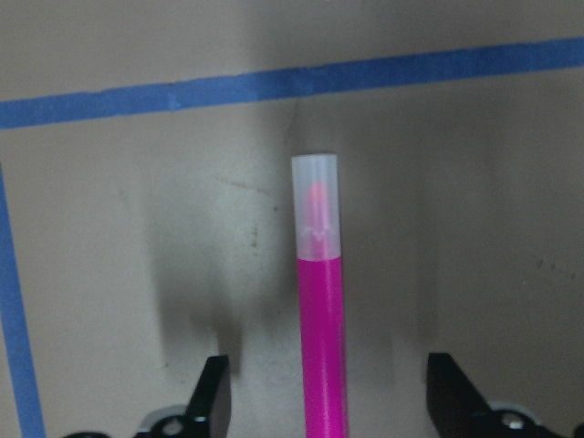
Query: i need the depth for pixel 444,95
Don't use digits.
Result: six inches
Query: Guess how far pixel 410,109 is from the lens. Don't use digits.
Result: six inches
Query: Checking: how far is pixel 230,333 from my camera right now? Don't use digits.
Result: six inches
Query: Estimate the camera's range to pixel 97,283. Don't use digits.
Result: six inches
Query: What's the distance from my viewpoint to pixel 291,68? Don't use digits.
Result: six inches
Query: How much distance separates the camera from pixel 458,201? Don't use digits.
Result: six inches
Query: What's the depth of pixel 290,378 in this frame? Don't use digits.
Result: six inches
